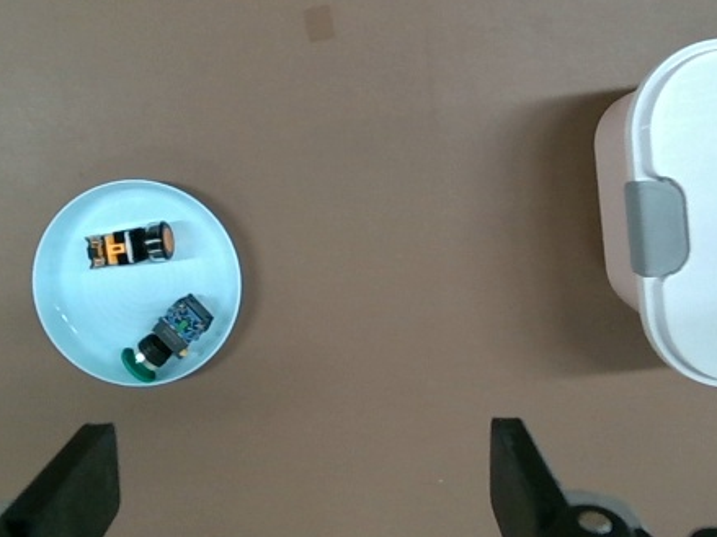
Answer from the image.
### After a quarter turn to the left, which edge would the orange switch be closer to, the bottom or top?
Bottom

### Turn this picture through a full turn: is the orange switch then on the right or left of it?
Left

